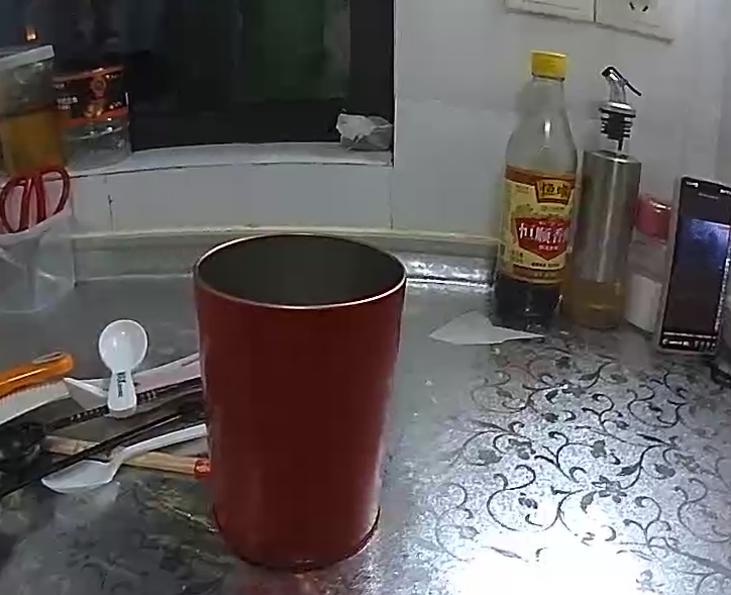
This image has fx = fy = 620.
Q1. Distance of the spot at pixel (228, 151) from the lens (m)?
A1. 0.661 metres

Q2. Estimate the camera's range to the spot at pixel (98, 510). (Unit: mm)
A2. 307 millimetres

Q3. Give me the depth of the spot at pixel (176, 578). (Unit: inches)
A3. 10.5 inches

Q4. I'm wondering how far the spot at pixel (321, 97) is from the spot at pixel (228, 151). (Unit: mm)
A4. 132 millimetres

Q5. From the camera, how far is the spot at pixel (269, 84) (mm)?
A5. 708 millimetres

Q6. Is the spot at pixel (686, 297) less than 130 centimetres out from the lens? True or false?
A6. True

